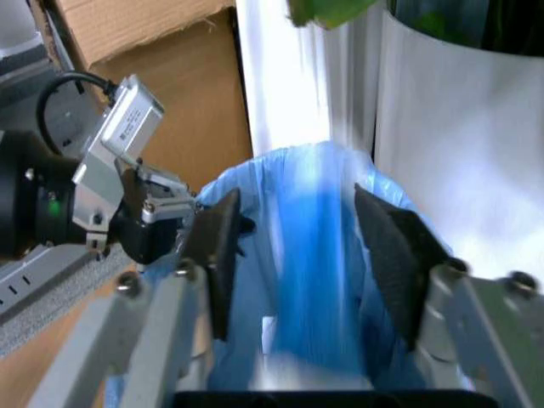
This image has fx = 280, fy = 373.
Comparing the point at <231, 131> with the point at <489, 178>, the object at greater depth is the point at <231, 131>.
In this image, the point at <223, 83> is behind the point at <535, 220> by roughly 17.3 in.
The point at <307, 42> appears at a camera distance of 20.5 in.
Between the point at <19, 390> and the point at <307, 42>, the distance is 32.5 in.
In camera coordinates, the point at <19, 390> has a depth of 23.3 in.
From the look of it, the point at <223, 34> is 26.6 in from the camera.
